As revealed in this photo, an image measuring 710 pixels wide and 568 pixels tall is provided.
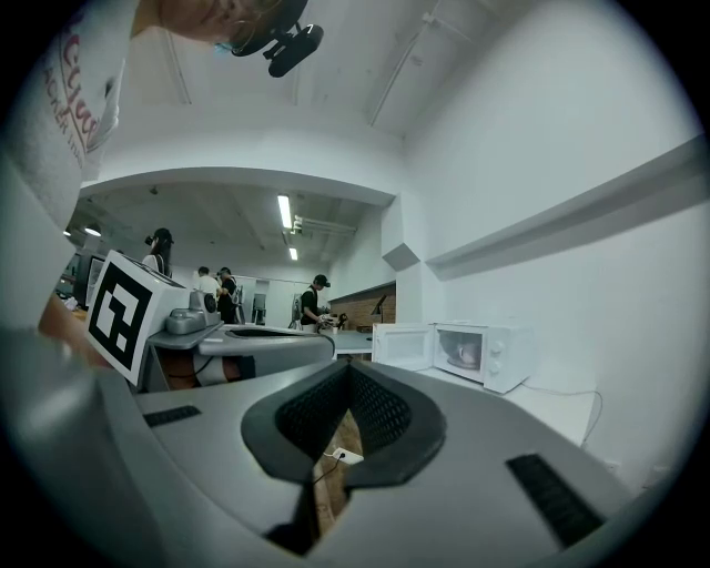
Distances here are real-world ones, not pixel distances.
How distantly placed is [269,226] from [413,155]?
4.536 meters

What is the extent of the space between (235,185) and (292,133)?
8.471ft

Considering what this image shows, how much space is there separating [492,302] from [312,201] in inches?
145.61

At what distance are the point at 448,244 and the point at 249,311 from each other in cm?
692.7

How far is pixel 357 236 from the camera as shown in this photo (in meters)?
3.693

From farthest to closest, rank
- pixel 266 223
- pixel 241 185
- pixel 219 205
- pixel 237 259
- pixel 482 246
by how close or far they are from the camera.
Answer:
pixel 237 259 > pixel 266 223 > pixel 219 205 > pixel 241 185 > pixel 482 246

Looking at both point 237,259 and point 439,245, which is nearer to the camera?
point 439,245

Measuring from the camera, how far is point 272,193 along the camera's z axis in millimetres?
3289

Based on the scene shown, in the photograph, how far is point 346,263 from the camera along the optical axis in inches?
172.67

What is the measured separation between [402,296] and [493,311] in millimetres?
806

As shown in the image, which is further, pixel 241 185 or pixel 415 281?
pixel 241 185

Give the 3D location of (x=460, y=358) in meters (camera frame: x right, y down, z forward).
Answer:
(0.559, 0.414, 0.740)

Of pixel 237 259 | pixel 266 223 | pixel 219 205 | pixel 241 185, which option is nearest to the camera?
pixel 241 185

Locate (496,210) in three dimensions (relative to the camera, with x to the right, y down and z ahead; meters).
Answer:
(0.754, -0.369, 0.688)

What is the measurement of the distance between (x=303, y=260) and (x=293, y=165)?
556.7 centimetres

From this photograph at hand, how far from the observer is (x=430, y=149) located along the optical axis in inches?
48.89

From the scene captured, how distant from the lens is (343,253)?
4.952 m

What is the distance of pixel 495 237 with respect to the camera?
30.63 inches

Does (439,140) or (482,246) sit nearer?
(482,246)

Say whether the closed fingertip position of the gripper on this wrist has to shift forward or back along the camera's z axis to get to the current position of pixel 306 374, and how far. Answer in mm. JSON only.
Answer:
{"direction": "back", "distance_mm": 24}

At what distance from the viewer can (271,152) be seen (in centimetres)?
120.4

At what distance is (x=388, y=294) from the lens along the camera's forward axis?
2511 mm

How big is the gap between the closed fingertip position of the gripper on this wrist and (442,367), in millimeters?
927

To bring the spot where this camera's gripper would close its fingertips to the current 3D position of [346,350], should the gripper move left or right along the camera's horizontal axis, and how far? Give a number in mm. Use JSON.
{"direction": "left", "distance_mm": 61}

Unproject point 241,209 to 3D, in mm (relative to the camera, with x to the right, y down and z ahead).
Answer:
(-2988, -1876, 3745)

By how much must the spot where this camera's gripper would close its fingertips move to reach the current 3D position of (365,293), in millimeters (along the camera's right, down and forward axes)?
(250, 236, 3419)

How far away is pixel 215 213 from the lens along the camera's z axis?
379.2cm
